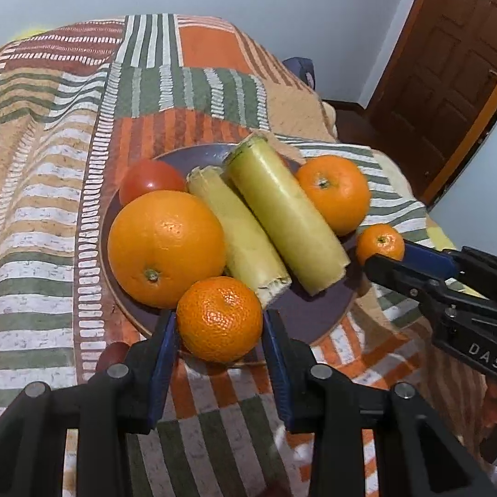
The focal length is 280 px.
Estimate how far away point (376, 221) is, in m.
0.254
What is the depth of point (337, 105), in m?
1.794
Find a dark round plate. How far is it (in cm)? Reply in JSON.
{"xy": [308, 317], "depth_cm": 17.4}
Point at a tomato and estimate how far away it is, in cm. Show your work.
Location: (147, 176)
Opposite edges: (120, 186), (178, 171)
Span in the image = sqrt((178 - 120)^2 + (186 - 171)^2) = 60 px
Actual span ≈ 4.1 cm
Distance from the camera = focal length * actual span / span in the image = 280 * 4.1 / 60 = 19.1 cm
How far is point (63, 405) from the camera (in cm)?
6.2
